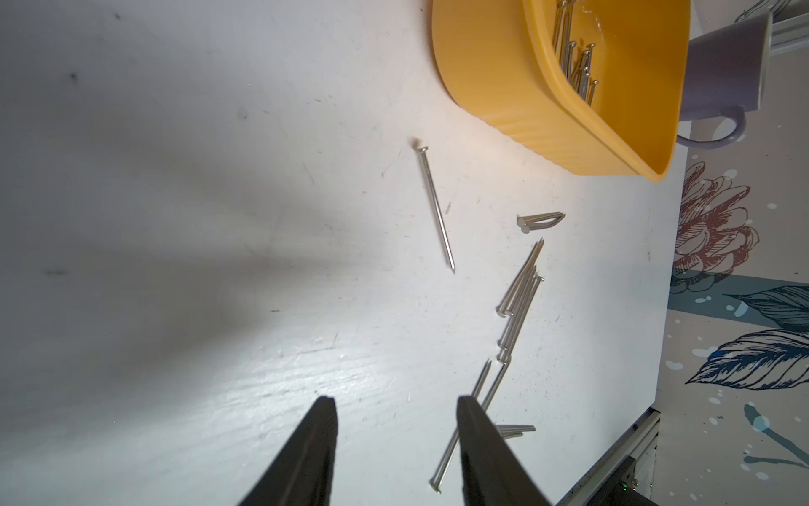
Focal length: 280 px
Which one's closer to the fingers, the grey mug at column 723, row 74 or the loose nails at column 519, row 298? Answer in a sentence.
Answer:
Comparing the grey mug at column 723, row 74 with the loose nails at column 519, row 298, the fingertips are nearer to the loose nails.
